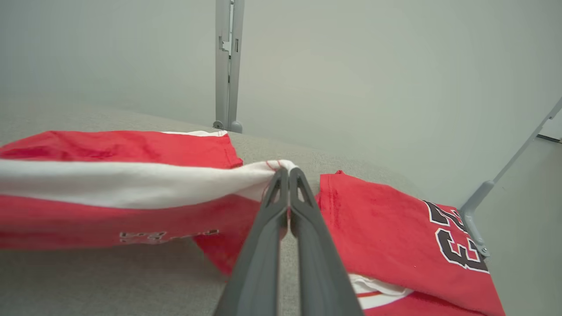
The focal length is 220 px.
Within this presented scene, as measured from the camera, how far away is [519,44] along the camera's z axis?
55.0cm

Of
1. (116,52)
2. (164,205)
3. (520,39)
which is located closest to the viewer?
(164,205)

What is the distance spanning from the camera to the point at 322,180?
12.57 inches

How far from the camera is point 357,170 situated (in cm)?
42.8

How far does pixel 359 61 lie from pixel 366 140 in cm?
26.2

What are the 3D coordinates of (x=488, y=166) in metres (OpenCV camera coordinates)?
(0.731, 0.032, 0.743)

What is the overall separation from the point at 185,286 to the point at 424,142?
80.4 centimetres

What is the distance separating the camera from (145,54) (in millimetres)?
671

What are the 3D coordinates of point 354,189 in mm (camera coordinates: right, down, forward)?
(101, 44, 298)

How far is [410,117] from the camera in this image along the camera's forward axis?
0.694 m

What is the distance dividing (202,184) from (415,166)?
33.63 inches

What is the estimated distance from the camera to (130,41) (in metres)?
0.655

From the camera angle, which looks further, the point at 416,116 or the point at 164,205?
the point at 416,116

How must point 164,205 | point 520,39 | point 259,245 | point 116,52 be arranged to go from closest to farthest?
point 259,245 → point 164,205 → point 520,39 → point 116,52

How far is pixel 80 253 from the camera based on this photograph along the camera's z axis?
19.6 cm

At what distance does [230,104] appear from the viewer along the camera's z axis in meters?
0.740

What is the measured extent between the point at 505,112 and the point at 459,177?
257mm

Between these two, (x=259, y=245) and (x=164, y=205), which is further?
(x=164, y=205)

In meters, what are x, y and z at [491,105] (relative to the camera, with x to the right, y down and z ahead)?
(0.641, -0.162, 0.638)

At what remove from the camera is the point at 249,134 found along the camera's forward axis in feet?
2.616

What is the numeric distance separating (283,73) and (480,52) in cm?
55.2

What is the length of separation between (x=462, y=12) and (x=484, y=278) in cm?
64.5

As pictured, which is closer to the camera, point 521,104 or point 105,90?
point 521,104
